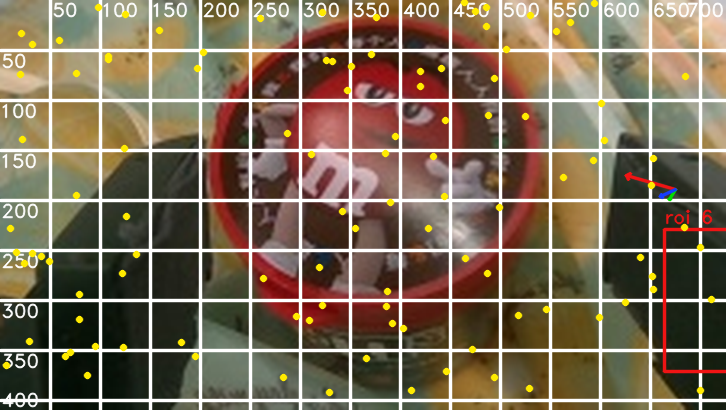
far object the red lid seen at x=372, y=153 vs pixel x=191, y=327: red lid seen at x=372, y=153
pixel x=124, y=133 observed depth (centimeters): 18
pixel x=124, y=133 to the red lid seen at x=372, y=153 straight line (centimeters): 8
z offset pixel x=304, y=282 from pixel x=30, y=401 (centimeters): 7
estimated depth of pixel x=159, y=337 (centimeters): 8
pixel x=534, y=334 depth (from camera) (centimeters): 18
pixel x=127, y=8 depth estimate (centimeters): 21
